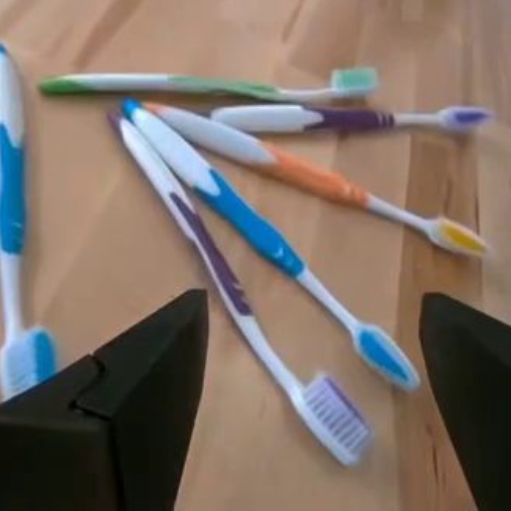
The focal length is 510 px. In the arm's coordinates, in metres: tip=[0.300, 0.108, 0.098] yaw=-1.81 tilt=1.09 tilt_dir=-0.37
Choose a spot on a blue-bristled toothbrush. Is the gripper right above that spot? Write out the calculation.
Blue-bristled toothbrush: at (376, 348)
Where the gripper would land: (242, 459)
Offset right in the picture ≈ 0.052 m
Offset up in the picture ≈ 0.044 m
Picture right, in the arm's axes = (cos(yaw), sin(yaw)) = (cos(-1.81), sin(-1.81)) = (-0.237, -0.972)
Picture up, in the arm's axes = (-sin(yaw), cos(yaw)) = (0.972, -0.237)
Move = offset right × picture right + offset up × picture up = 0.052 × (-0.237, -0.972) + 0.044 × (0.972, -0.237) = (0.030, -0.061) m
Goal = tip + move = (0.300, 0.108) + (0.030, -0.061) = (0.330, 0.047) m
Length of the move = √(0.030² + (-0.061)²) = 0.068 m
Lined up (within 0.02 m)? 0.068 ≥ 0.02, so no
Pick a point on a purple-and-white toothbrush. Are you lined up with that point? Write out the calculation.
Purple-and-white toothbrush: at (251, 118)
Where the gripper would land: (242, 459)
Offset right in the picture ≈ -0.007 m
Offset up in the picture ≈ 0.161 m
Picture right, in the arm's axes = (cos(yaw), sin(yaw)) = (cos(-1.81), sin(-1.81)) = (-0.237, -0.972)
Picture up, in the arm's axes = (-sin(yaw), cos(yaw)) = (0.972, -0.237)
Move = offset right × picture right + offset up × picture up = -0.007 × (-0.237, -0.972) + 0.161 × (0.972, -0.237) = (0.158, -0.031) m
Goal = tip + move = (0.300, 0.108) + (0.158, -0.031) = (0.458, 0.077) m
Length of the move = √(0.158² + (-0.031)²) = 0.161 m
Lined up (within 0.02 m)? 0.161 ≥ 0.02, so no
